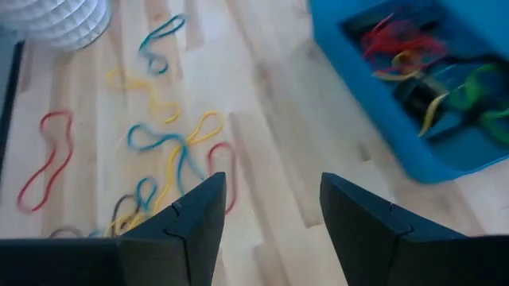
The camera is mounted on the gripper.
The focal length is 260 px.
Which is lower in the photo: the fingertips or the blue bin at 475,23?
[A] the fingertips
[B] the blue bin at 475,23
A
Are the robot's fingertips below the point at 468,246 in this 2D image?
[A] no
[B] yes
A
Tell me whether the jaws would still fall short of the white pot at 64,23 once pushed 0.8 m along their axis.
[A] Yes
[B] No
B
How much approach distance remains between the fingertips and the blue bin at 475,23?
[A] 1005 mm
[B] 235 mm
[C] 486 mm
B
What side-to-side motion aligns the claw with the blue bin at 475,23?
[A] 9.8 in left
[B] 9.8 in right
B
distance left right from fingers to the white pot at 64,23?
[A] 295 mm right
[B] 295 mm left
B
